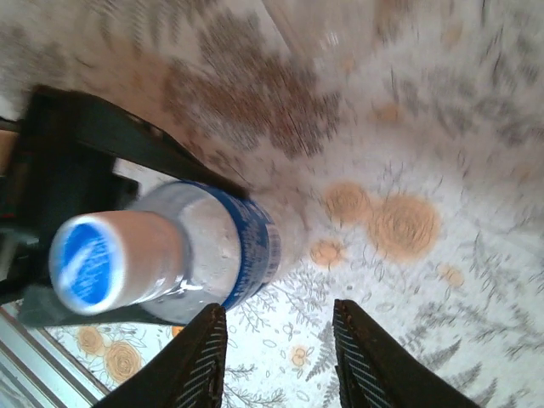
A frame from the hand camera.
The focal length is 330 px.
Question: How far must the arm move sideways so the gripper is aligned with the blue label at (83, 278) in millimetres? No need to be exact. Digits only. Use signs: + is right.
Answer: -55

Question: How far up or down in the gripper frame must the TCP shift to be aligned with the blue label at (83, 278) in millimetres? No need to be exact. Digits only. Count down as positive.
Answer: -12

